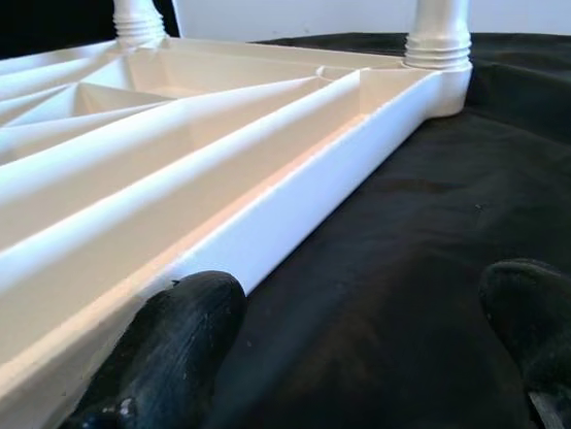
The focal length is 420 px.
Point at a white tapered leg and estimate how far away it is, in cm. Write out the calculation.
Location: (438, 45)
Opposite edges: (409, 35), (469, 35)
Size in the image = 469 - 409 = 60 px
Actual size ≈ 4.0 cm
Distance from the camera = focal length × actual size / size in the image = 420 × 4.0 / 60 = 28.0 cm
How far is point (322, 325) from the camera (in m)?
0.150
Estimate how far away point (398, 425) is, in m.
0.121
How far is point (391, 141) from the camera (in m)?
0.243
